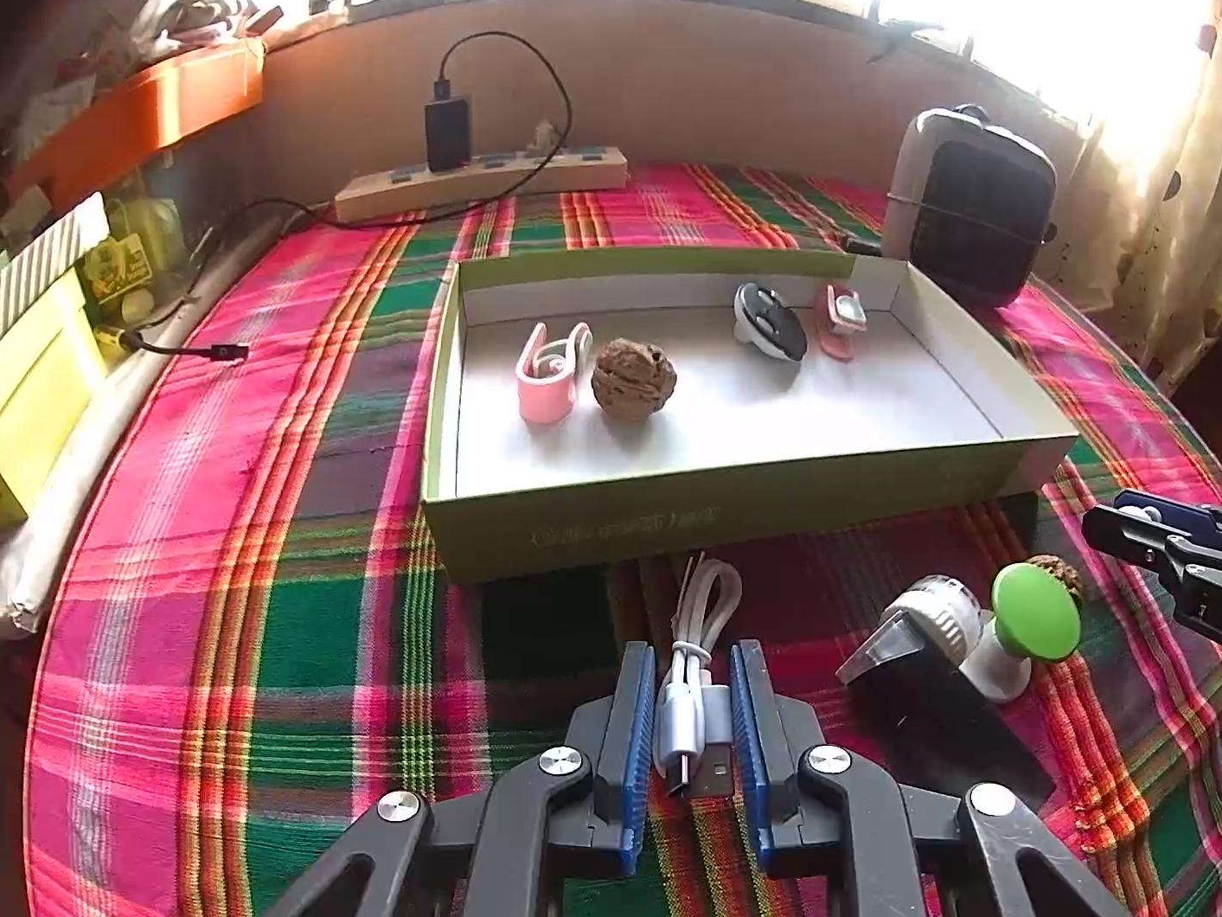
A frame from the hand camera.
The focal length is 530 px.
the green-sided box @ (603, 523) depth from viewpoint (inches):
5.6
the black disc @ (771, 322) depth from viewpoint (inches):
8.8
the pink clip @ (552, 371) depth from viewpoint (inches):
7.6
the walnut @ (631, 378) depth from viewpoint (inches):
7.2
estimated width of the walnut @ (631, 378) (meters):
0.030
